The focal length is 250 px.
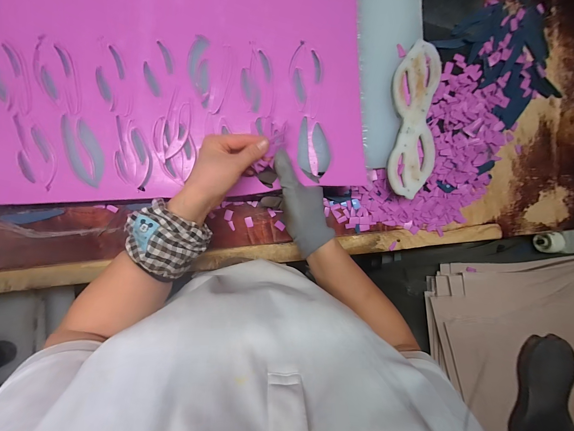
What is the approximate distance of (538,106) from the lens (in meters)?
0.435

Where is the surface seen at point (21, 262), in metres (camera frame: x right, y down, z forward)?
(-0.439, 0.078, 0.413)

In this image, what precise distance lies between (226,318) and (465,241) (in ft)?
1.400

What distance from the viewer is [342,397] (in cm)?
19.3

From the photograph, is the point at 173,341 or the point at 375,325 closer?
the point at 173,341

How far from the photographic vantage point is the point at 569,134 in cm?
44.2

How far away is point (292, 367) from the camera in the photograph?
0.206m

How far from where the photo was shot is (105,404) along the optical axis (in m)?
0.156

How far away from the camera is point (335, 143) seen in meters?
0.372

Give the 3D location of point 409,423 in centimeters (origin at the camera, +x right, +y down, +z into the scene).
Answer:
(9.1, 15.4, 18.6)

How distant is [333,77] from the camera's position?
376 mm

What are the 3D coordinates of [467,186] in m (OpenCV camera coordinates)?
(0.311, -0.049, 0.431)

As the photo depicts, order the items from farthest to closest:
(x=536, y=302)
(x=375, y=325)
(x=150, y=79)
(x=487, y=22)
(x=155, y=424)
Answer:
(x=536, y=302), (x=487, y=22), (x=150, y=79), (x=375, y=325), (x=155, y=424)

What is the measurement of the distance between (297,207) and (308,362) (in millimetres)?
177

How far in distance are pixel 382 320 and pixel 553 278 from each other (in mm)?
391

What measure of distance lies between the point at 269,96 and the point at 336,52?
119 mm

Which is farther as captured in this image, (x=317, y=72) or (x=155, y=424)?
(x=317, y=72)

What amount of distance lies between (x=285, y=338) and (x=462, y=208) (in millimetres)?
403

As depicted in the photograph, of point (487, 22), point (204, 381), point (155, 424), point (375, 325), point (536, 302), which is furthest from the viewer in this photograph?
point (536, 302)

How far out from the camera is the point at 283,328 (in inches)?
9.04

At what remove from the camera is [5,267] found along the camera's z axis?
0.409m

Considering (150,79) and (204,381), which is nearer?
(204,381)

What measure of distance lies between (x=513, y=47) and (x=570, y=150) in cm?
21.3
